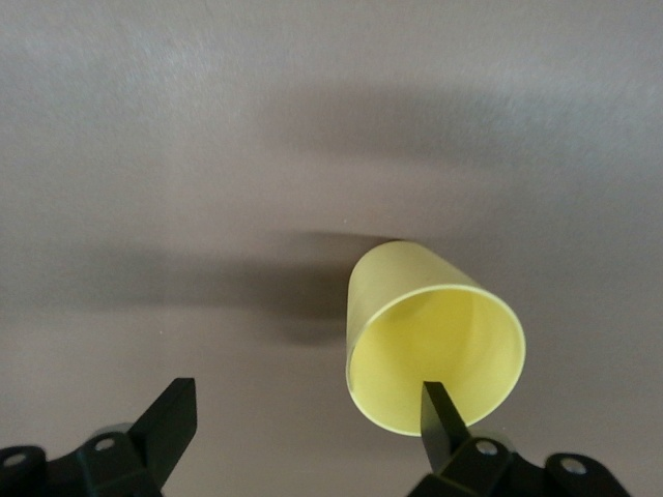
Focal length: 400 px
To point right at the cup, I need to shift 6 cm right and 2 cm up.
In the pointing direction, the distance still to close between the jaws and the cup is 7 cm.
